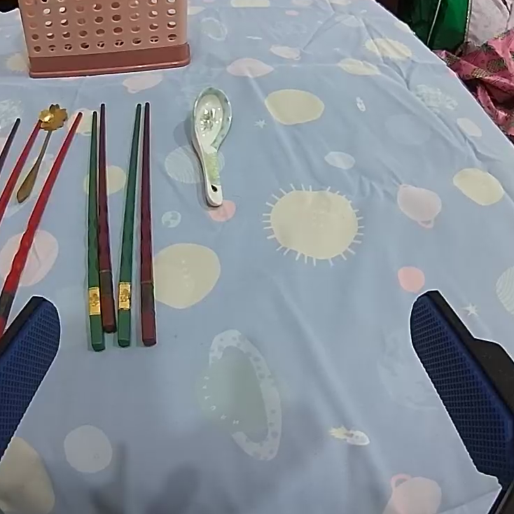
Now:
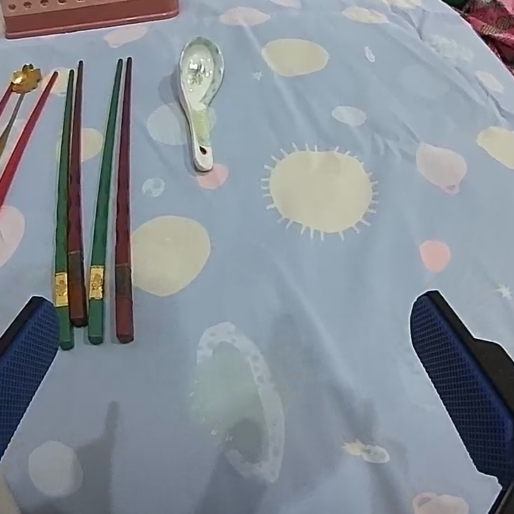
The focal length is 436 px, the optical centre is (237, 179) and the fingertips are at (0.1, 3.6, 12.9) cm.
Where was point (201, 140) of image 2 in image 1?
[212, 179]
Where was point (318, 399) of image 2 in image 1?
[309, 393]
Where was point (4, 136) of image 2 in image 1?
[35, 169]
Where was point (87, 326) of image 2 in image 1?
[116, 332]
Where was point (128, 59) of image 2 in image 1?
[146, 104]
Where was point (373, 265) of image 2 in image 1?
[358, 286]
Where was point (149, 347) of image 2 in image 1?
[168, 349]
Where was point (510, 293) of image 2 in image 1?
[477, 311]
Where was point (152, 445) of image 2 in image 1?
[169, 429]
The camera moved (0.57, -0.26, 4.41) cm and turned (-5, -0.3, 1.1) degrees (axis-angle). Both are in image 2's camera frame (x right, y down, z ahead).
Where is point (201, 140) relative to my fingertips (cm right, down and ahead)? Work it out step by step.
In image 1: (212, 179)
Lens distortion: small
Without the rotation = (212, 179) rotated by (5, 0.3, -1.1) degrees = (214, 141)
Parallax in x = 214 - 201 = 13 px
Pixels from centre = 214 - 237 = -23 px
Depth = (focal length * move right - pixels from centre * move ahead) / parallax = (436 * 0.57 - (-23) * 4.41) / 13 = (248.52 - (-101.43)) / 13 = 349.95 / 13 = 26.9 cm
Right of the camera = (x - centre x) * depth / focal length = (201 - 237) * 26.9 / 436 = -2.2 cm
Down from the camera = (y - centre y) * depth / focal length = (140 - 179) * 26.9 / 436 = -2.4 cm
Offset = (right, down, depth) - fingertips = (-2.2, -2.4, 26.9) - (0.1, 3.6, 12.9) = (-2.3, -6.0, 14.0) cm
If I closed now, would that point be between the fingertips? no
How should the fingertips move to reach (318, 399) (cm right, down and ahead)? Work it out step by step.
In image 1: (309, 393)
Lens distortion: large, but it mostly cancels out here
Without the rotation = (309, 393) rotated by (5, 0.3, -1.1) degrees = (312, 346)
Parallax in y = 346 - 399 = -53 px
Pixels from centre = 346 - 179 = 167 px
Depth = (focal length * move down - pixels from centre * move ahead) / parallax = (436 * (-0.26) - 167 * 4.41) / (-53) = (-113.36 - 736.47) / (-53) = -849.83 / (-53) = 16.0 cm
Right of the camera: about 3.3 cm
Down from the camera: about 9.0 cm
Offset = (right, down, depth) - fingertips = (3.3, 9.0, 16.0) - (0.1, 3.6, 12.9) = (3.2, 5.4, 3.1) cm
If I closed now, would that point be between the fingertips? no
